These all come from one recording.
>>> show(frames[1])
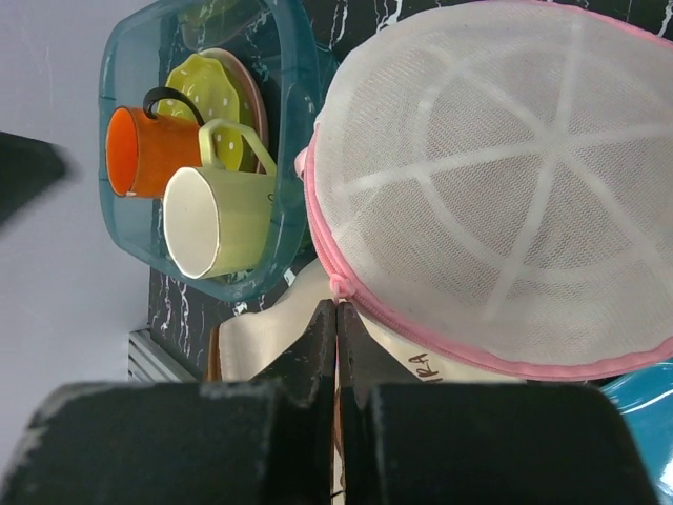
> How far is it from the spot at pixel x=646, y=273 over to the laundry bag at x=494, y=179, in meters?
~0.06 meters
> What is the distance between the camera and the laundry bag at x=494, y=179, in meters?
Somewhere near 0.13 meters.
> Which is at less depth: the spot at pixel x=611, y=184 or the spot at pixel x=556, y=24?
That's the spot at pixel x=611, y=184.
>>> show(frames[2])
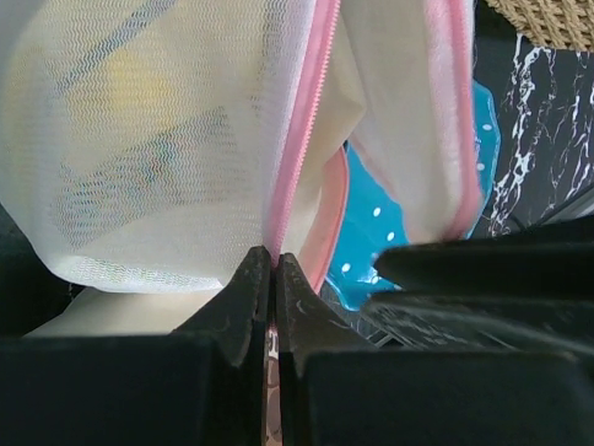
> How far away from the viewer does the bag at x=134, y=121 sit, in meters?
Around 0.17 meters.
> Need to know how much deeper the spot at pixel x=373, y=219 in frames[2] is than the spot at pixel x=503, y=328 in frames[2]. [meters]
Around 0.22 meters, I think.
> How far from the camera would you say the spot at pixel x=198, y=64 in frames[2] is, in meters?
Maybe 0.16 meters.
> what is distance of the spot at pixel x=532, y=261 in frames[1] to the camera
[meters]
I'd say 0.13 meters.
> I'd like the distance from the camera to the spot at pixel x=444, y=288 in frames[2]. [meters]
It's 0.16 meters away.
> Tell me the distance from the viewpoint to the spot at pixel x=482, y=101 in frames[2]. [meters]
0.37 meters.
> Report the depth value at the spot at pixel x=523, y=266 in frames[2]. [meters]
Depth: 0.15 meters.
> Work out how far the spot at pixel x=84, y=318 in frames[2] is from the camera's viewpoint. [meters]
Its depth is about 0.24 meters.
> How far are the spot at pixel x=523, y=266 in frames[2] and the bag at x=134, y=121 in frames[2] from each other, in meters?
Looks like 0.14 meters.
